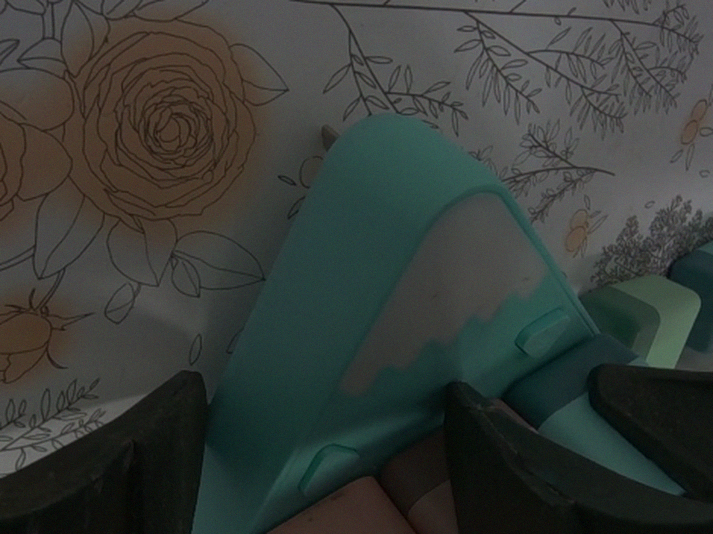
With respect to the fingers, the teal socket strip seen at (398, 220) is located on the right.
